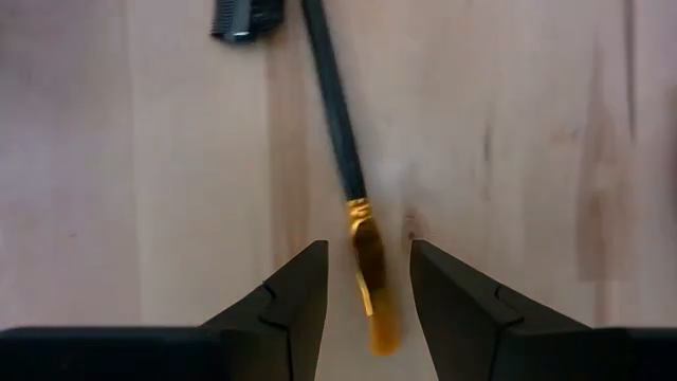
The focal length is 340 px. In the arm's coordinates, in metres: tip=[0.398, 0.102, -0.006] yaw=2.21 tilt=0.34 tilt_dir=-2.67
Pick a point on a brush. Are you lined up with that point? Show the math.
Brush: at (367, 245)
Spot straight below the gripper: (370, 250)
Offset right in the picture ≈ -0.001 m
Offset up in the picture ≈ 0.002 m
Picture right, in the arm's axes = (cos(yaw), sin(yaw)) = (cos(2.21), sin(2.21)) = (-0.597, 0.803)
Picture up, in the arm's axes = (-sin(yaw), cos(yaw)) = (-0.803, -0.597)
Move = offset right × picture right + offset up × picture up = -0.001 × (-0.597, 0.803) + 0.002 × (-0.803, -0.597) = (-0.001, -0.002) m
New position = tip + move = (0.398, 0.102) + (-0.001, -0.002) = (0.397, 0.100) m
Length of the move = √((-0.001)² + (-0.002)²) = 0.002 m
Lined up (within 0.02 m)? 0.002 < 0.02, so yes
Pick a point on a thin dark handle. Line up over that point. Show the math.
Thin dark handle: at (336, 115)
Spot straight below the gripper: (370, 250)
Offset right in the picture ≈ -0.011 m
Offset up in the picture ≈ 0.044 m
Picture right, in the arm's axes = (cos(yaw), sin(yaw)) = (cos(2.21), sin(2.21)) = (-0.597, 0.803)
Picture up, in the arm's axes = (-sin(yaw), cos(yaw)) = (-0.803, -0.597)
Move = offset right × picture right + offset up × picture up = -0.011 × (-0.597, 0.803) + 0.044 × (-0.803, -0.597) = (-0.029, -0.035) m
New position = tip + move = (0.398, 0.102) + (-0.029, -0.035) = (0.369, 0.067) m
Length of the move = √((-0.029)² + (-0.035)²) = 0.045 m
Lined up to begin with (within 0.02 m)? 0.045 ≥ 0.02, so no
